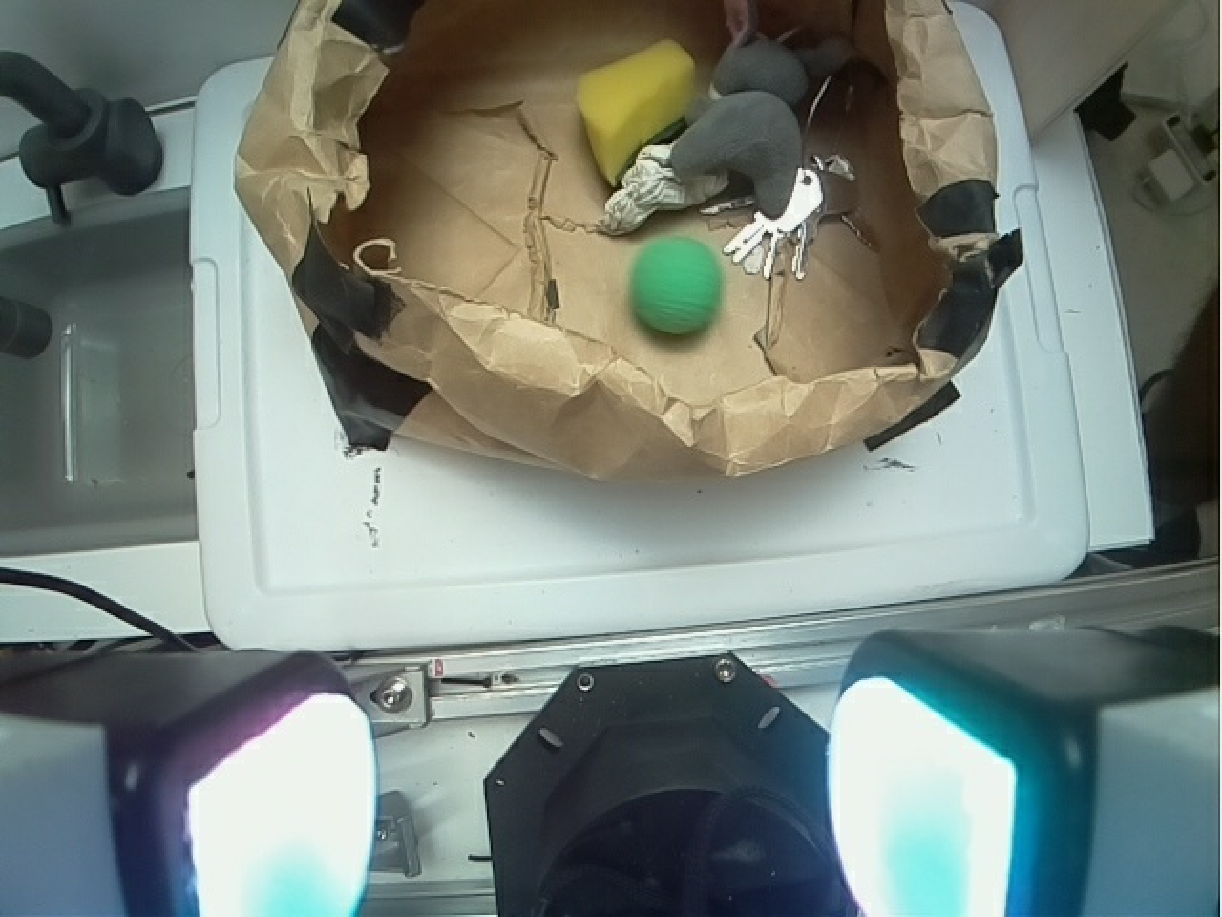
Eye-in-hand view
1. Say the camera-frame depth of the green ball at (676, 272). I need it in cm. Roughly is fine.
27 cm
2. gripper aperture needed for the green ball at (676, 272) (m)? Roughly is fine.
0.04 m
